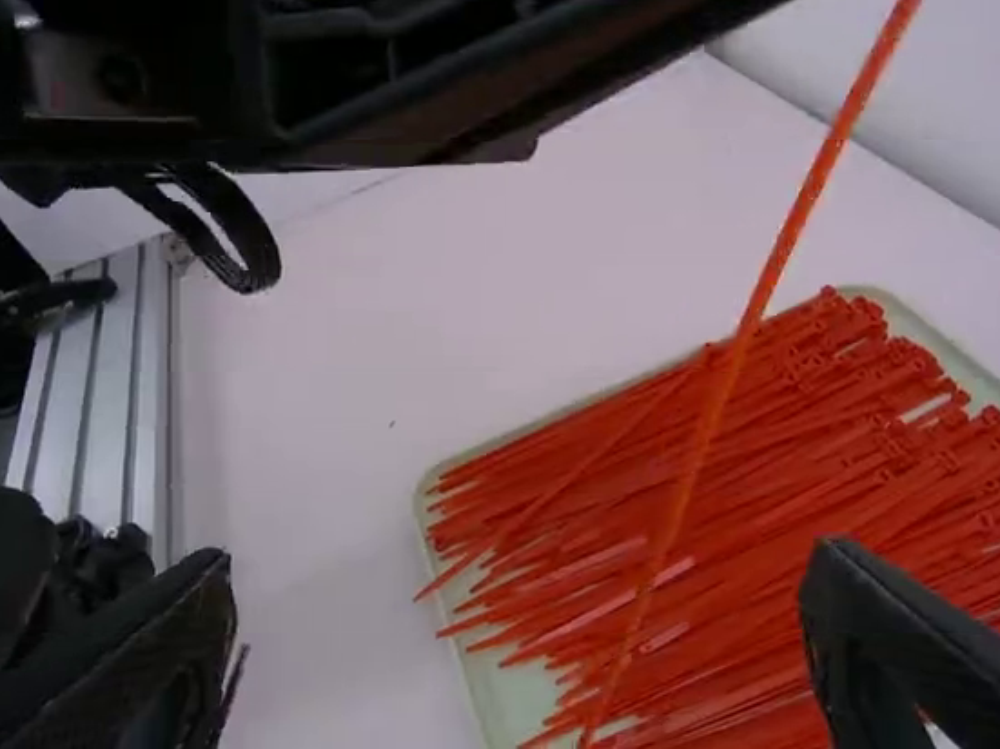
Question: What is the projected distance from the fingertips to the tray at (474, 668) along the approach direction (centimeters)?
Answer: 20.4 cm ahead.

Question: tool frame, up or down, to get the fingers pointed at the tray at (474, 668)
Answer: Shift down.

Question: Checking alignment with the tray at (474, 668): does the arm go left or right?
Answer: The answer is left.

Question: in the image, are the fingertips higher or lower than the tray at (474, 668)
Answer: In the image, the fingertips appear higher than the tray at (474, 668).

